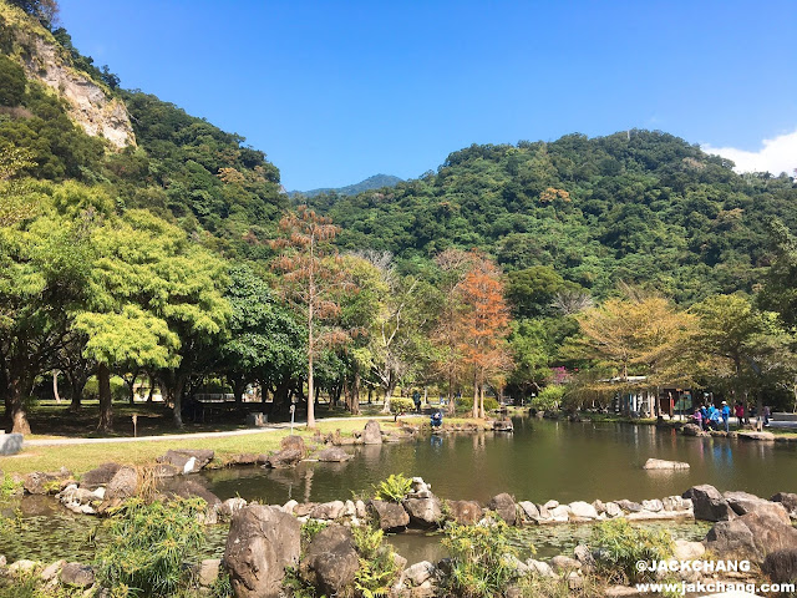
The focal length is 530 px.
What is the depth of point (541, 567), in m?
6.81
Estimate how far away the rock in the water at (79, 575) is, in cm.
610.2
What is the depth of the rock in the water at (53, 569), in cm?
626.6
